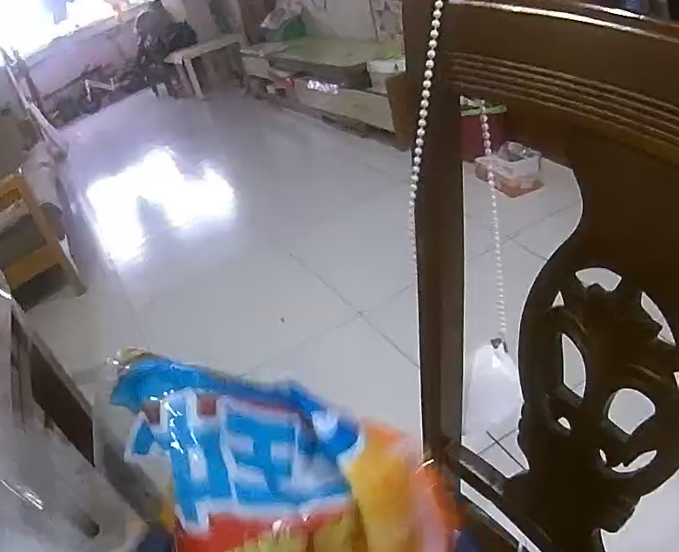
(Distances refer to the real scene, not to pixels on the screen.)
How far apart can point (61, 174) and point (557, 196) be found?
331.1cm

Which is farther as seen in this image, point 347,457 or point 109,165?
point 109,165

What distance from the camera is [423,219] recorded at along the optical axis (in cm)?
44.1

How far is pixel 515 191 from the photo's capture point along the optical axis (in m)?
1.933

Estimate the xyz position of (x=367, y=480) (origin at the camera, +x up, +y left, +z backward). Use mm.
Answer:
(-45, -7, -112)

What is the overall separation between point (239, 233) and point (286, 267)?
0.387 m

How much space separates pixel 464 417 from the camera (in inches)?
22.36

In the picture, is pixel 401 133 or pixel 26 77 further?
pixel 26 77

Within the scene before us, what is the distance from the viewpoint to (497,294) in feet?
4.936

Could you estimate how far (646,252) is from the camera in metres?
0.288

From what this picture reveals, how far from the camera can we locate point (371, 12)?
269.3cm

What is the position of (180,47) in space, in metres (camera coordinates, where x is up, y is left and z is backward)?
(2.194, 1.403, -4.509)

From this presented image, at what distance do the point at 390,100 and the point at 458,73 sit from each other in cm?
210.7

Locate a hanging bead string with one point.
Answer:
[423,117]

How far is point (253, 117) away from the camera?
339.4 cm

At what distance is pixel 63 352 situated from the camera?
1729 millimetres

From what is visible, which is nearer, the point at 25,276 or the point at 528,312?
the point at 528,312
